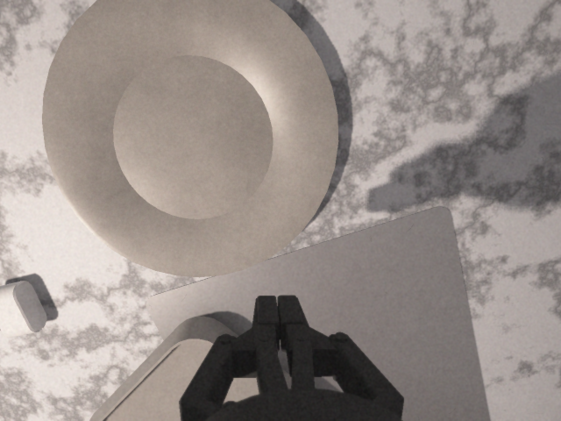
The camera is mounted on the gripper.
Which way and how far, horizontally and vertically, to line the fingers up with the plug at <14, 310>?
19.8 cm to the left and 5.2 cm down.
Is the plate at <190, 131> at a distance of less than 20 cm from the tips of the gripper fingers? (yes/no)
Yes.
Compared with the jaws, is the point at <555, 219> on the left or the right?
Right.
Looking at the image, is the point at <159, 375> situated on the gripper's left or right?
Left.
